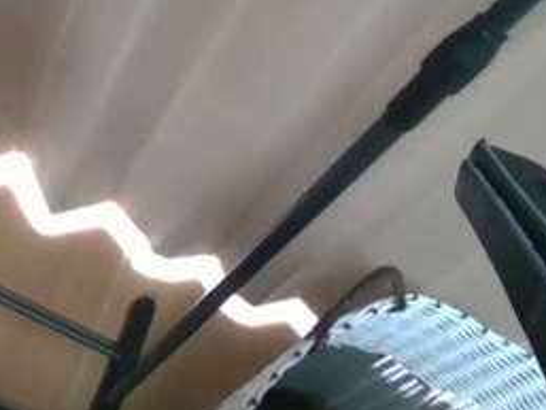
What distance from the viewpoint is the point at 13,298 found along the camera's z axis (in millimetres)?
979

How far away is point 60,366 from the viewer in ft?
3.240

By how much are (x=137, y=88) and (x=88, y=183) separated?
0.777 ft

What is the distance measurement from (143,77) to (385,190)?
1.187 feet

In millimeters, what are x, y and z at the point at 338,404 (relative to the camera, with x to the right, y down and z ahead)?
(91, 289, 1026)

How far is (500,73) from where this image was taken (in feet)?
2.620

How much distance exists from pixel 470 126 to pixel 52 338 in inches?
25.43

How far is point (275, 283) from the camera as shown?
3.910 feet

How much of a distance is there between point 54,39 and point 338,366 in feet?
1.921

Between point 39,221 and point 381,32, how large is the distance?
605 mm

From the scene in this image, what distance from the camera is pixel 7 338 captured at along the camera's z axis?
96.0 centimetres

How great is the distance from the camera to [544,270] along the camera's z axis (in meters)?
0.122

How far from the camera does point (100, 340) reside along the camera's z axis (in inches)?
40.44

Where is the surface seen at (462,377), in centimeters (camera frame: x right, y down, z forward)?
(23.9, 22.2, 93.9)

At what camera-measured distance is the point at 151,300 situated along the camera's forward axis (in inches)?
43.35

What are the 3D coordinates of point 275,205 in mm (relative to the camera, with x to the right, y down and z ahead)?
(0, 0, 1014)

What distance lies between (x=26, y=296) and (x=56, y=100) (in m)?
0.306

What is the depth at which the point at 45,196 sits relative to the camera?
42.46 inches
